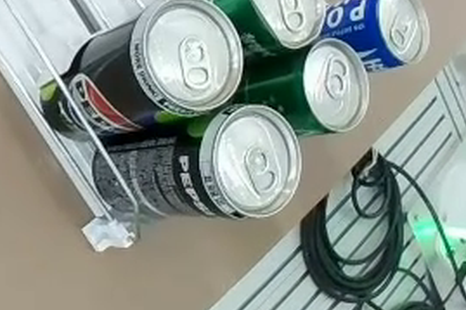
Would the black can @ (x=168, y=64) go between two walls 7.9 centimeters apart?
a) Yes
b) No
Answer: a)
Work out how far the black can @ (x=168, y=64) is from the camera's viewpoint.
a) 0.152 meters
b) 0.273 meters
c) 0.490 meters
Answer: b)
